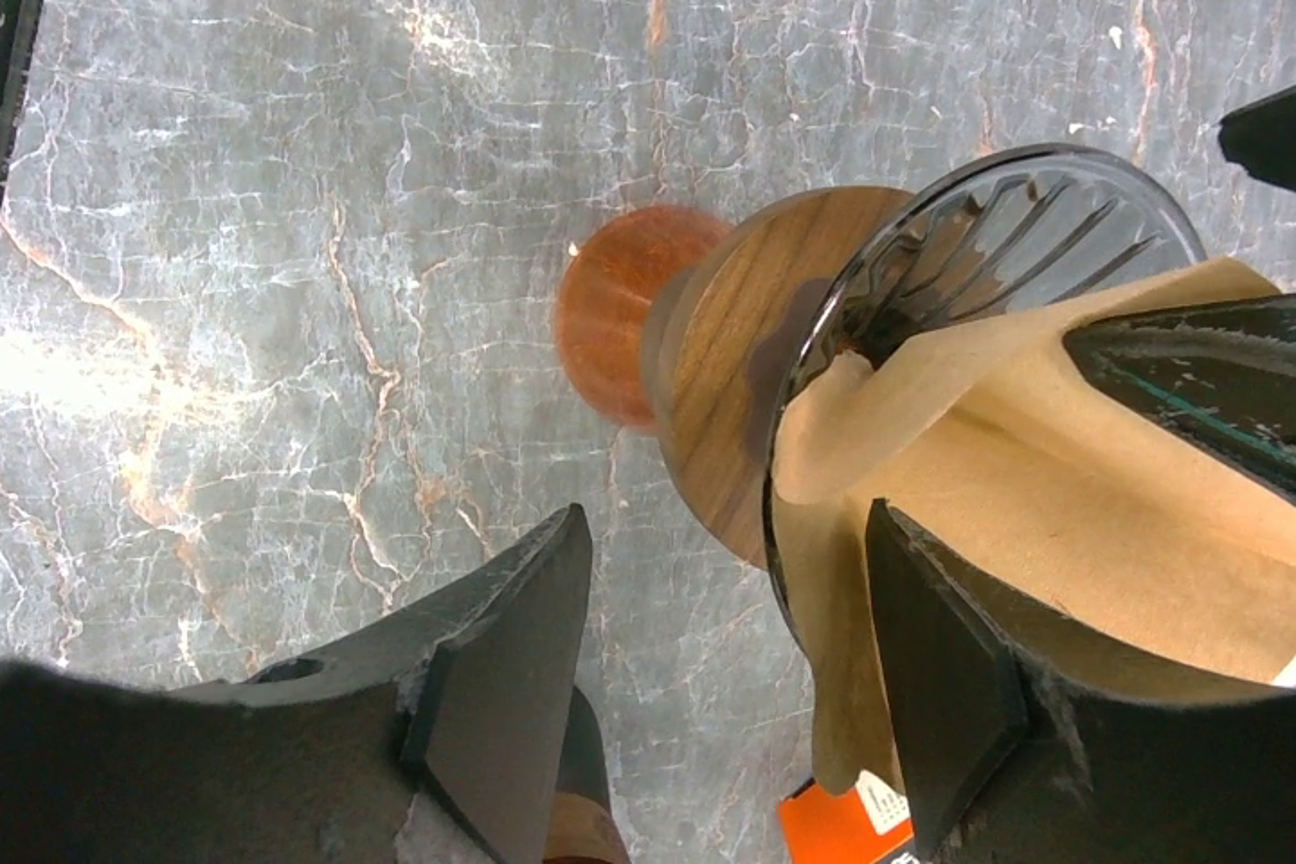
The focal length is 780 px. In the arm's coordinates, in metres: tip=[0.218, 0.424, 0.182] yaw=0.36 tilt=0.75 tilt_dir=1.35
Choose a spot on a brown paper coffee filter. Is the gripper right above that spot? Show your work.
Brown paper coffee filter: pixel (1091, 512)
Spot straight below the gripper: (662, 471)
Offset right in the picture ≈ 0.065 m
Offset up in the picture ≈ 0.000 m
Picture right, in the arm's axes = (cos(yaw), sin(yaw)) = (cos(0.36), sin(0.36)) = (0.936, 0.352)
Picture up, in the arm's axes = (-sin(yaw), cos(yaw)) = (-0.352, 0.936)
Move = offset right · picture right + offset up · picture up = 0.065 · (0.936, 0.352) + 0.000 · (-0.352, 0.936) = (0.061, 0.023) m
New position = tip + move = (0.218, 0.424) + (0.061, 0.023) = (0.279, 0.447) m
Distance to move = √(0.061² + 0.023²) = 0.065 m
Lined up (within 0.02 m)? 0.065 ≥ 0.02, so no
